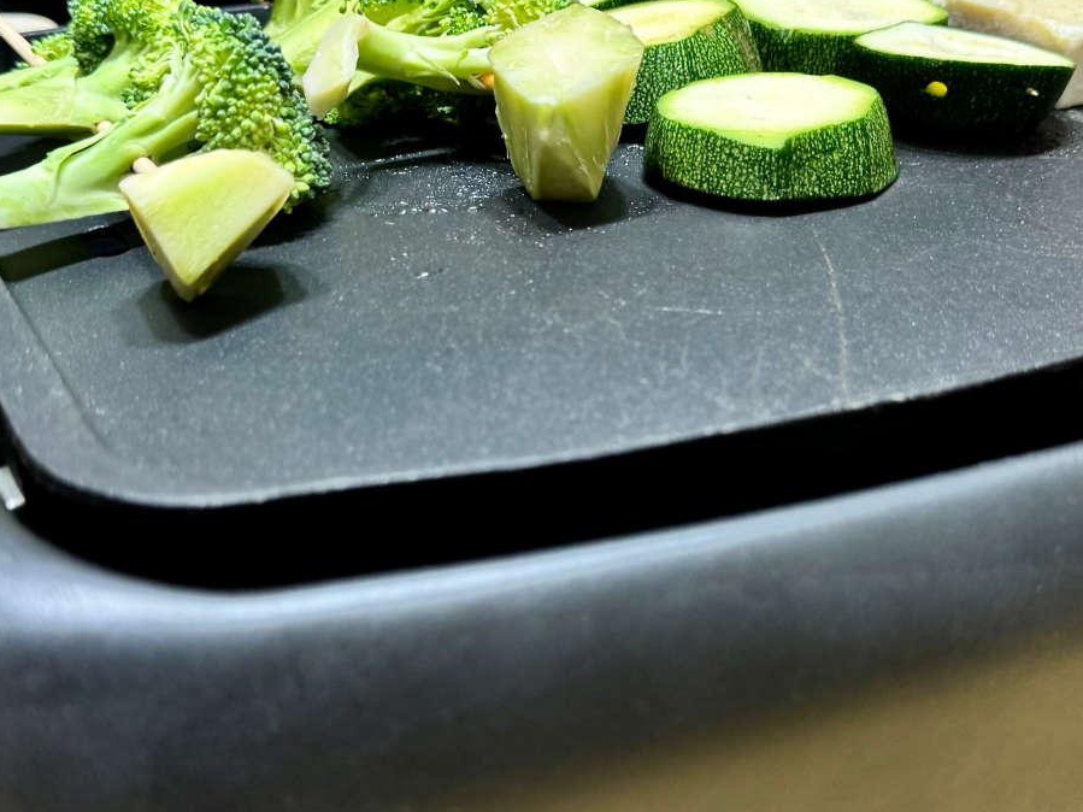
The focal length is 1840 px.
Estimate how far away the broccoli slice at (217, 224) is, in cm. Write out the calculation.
Endpoints: (291, 172), (175, 292)
Real span ≈ 3.0 cm
Span in the image = sqrt((291 - 175)^2 + (292 - 172)^2) = 167 px
Distance = focal length * real span / span in the image = 1840 * 3.0 / 167 = 33.1 cm
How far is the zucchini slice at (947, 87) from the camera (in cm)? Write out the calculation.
Endpoints: (849, 56), (1061, 97)
Real span ≈ 4.5 cm
Span in the image = sqrt((1061 - 849)^2 + (97 - 56)^2) = 216 px
Distance = focal length * real span / span in the image = 1840 * 4.5 / 216 = 38.3 cm
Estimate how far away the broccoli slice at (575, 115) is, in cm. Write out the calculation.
Endpoints: (571, 5), (570, 202)
Real span ≈ 3.8 cm
Span in the image = sqrt((571 - 570)^2 + (202 - 5)^2) = 197 px
Distance = focal length * real span / span in the image = 1840 * 3.8 / 197 = 35.5 cm
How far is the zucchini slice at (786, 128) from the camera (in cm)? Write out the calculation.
Endpoints: (644, 141), (893, 141)
Real span ≈ 4.9 cm
Span in the image = 893 - 644 = 249 px
Distance = focal length * real span / span in the image = 1840 * 4.9 / 249 = 36.2 cm
